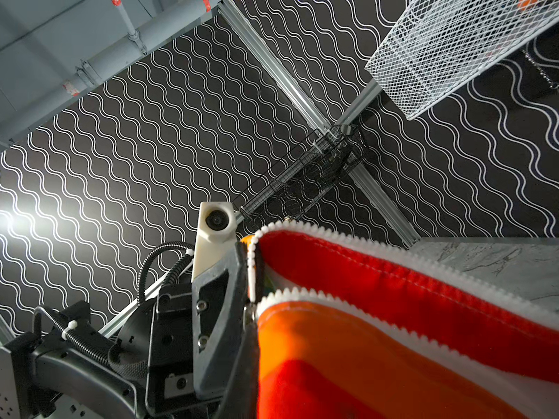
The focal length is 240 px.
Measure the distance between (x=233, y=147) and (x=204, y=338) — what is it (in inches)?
25.29

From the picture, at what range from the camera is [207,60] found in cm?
73.6

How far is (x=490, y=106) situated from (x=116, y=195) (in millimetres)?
851

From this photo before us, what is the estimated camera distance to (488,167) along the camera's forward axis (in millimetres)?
478

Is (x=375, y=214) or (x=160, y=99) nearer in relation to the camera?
(x=160, y=99)

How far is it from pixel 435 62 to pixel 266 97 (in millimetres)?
559

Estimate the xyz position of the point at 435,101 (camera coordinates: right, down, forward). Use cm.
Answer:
(20.1, -13.2, 31.8)

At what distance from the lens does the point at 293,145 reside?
768mm

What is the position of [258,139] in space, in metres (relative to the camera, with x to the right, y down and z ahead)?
(-0.070, -0.211, 0.739)

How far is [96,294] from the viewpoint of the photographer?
0.597 meters

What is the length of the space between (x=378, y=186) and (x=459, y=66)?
516mm

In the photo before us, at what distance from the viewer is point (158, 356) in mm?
143

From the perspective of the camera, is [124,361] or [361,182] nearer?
[124,361]

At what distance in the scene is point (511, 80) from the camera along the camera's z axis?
1.225 ft

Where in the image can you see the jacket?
(409, 326)

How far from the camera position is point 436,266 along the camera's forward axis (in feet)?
0.391

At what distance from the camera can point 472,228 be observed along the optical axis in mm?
591

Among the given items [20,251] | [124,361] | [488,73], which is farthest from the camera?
[20,251]
